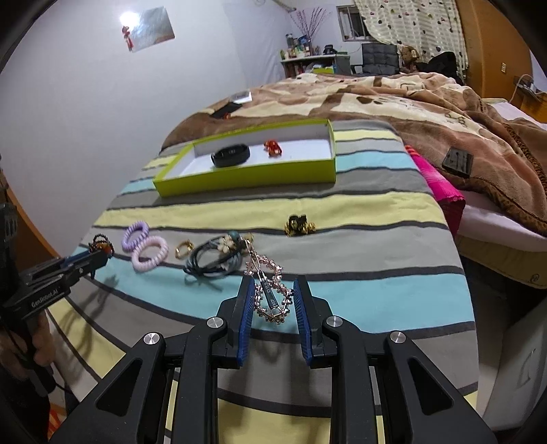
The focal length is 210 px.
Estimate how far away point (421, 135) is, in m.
0.427
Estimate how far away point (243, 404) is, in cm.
10.0
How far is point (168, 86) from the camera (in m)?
1.225
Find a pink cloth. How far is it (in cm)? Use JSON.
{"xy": [441, 191], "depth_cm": 29.8}
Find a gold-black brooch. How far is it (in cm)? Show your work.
Position in the image: (300, 225)
Endpoints: (284, 226), (313, 223)
Size in the image = √((313 - 284)² + (226 - 223)²) = 29 px
Real size ≈ 2.7 cm
Depth = focal length × real size / size in the image = 210 × 2.7 / 29 = 19.6 cm
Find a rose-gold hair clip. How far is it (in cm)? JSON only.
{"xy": [270, 290], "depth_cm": 12.7}
